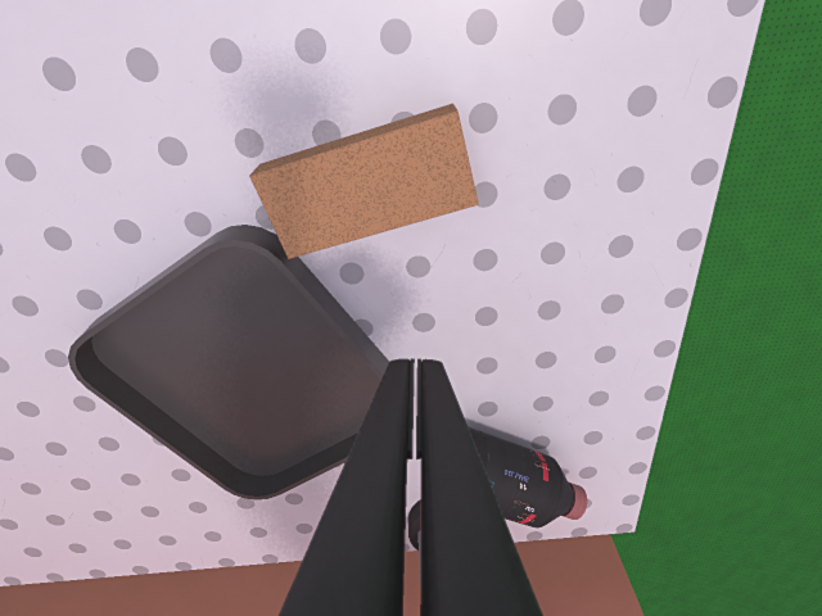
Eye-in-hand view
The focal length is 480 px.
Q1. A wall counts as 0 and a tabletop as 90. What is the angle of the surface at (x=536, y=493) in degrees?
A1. 52

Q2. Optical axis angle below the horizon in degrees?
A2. 58

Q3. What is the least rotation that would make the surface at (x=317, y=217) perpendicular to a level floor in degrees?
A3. 90

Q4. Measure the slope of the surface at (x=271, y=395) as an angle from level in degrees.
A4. 0

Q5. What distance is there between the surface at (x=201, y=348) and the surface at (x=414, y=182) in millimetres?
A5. 210

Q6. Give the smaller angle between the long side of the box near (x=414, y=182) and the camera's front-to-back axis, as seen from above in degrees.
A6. 77

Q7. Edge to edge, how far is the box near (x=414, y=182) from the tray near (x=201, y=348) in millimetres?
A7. 5

